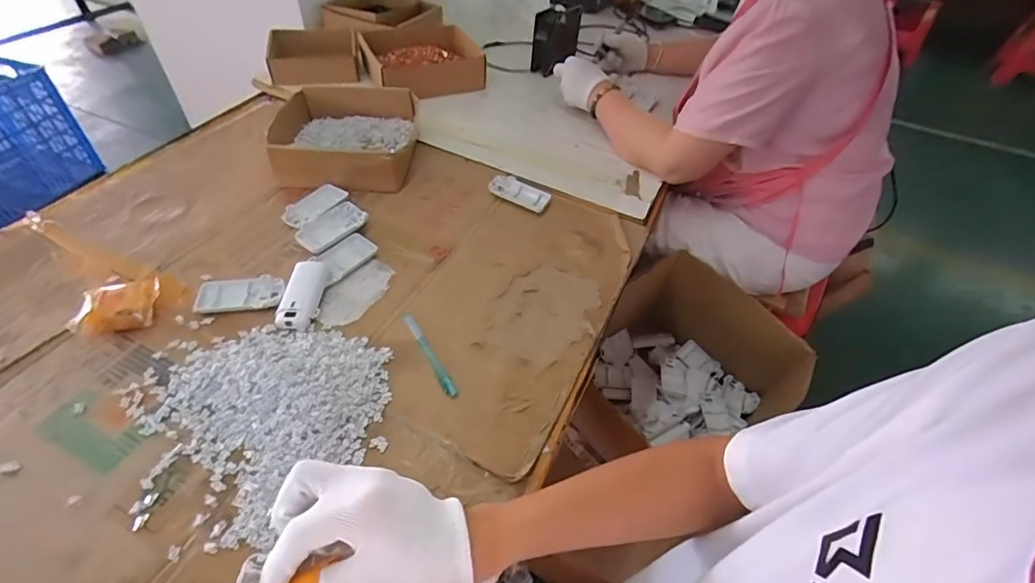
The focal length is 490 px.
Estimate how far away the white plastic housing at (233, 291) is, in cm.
60.0
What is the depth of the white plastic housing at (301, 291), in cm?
60.0
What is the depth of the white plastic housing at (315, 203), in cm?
72.1
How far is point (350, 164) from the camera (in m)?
0.767
